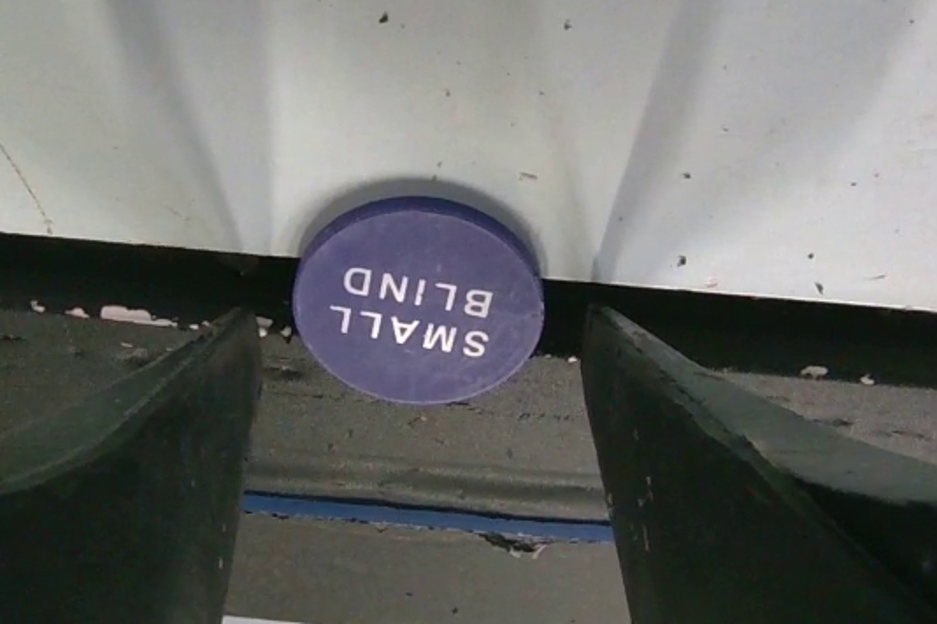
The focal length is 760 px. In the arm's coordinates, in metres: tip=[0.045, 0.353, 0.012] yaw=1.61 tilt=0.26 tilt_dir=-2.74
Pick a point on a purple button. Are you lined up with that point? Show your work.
Purple button: at (416, 279)
Going straight down, the gripper lands at: (423, 326)
Offset right in the image ≈ 0.000 m
Offset up in the image ≈ 0.015 m
Image right, in the arm's axes = (cos(yaw), sin(yaw)) = (cos(1.61), sin(1.61)) = (-0.039, 0.999)
Image up, in the arm's axes = (-sin(yaw), cos(yaw)) = (-0.999, -0.039)
Move = offset right · image right + offset up · image up = 0.000 · (-0.039, 0.999) + 0.015 · (-0.999, -0.039) = (-0.015, -0.001) m
New position = tip + move = (0.045, 0.353) + (-0.015, -0.001) = (0.030, 0.352) m
Length of the move = √((-0.015)² + (-0.001)²) = 0.015 m
Lined up (within 0.02 m)? 0.015 < 0.02, so yes
